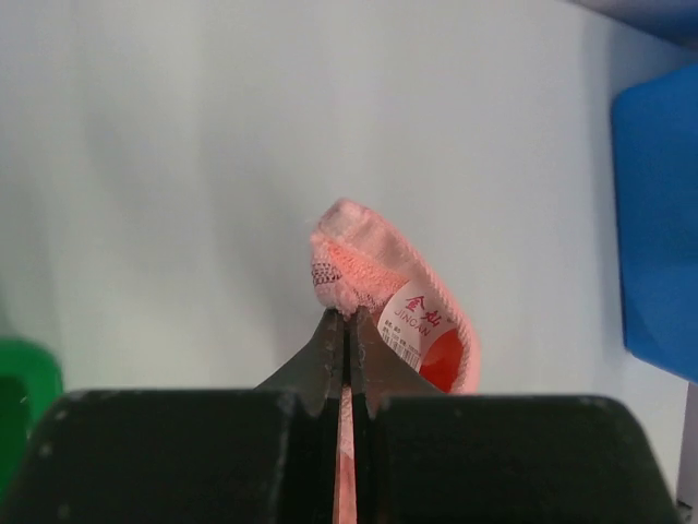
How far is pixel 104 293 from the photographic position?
0.229 meters

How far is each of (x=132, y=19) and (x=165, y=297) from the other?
150mm

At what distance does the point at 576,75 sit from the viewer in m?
0.421

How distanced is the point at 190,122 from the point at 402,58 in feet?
0.535

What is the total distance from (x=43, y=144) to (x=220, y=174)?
0.285 ft

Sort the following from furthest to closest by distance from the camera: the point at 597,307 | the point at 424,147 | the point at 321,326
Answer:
the point at 597,307, the point at 424,147, the point at 321,326

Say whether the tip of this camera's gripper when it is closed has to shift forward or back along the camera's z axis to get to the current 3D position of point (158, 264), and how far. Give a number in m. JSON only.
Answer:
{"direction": "forward", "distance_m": 0.092}

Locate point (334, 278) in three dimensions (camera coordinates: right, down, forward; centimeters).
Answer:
(-0.6, 0.4, 14.2)

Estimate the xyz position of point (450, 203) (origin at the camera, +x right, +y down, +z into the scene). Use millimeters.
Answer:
(81, -51, 353)

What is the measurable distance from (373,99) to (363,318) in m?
0.219

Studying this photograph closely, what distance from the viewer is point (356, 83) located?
293 millimetres

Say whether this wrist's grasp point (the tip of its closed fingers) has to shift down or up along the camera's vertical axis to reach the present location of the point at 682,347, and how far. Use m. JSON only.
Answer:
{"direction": "down", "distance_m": 0.074}

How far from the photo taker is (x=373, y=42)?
29.7 centimetres

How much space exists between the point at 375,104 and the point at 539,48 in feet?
0.641

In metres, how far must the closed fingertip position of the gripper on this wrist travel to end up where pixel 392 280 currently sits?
0.024

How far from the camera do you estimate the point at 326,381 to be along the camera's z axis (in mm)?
82

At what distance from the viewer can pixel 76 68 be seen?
0.693 feet

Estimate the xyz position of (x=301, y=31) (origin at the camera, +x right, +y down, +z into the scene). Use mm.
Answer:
(-33, -149, 269)

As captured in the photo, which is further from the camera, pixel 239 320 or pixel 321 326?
pixel 239 320

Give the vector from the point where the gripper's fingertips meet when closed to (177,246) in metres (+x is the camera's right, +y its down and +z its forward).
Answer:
(-0.099, -0.029, 0.096)

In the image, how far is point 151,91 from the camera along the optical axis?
22.9 centimetres

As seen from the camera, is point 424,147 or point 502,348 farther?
point 502,348

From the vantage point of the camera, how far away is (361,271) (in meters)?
0.153

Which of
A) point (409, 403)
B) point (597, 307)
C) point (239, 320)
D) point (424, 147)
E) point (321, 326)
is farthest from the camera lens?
point (597, 307)

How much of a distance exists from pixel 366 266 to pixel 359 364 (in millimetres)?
66

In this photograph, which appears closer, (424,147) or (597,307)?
(424,147)

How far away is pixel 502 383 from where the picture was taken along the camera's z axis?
0.421 metres
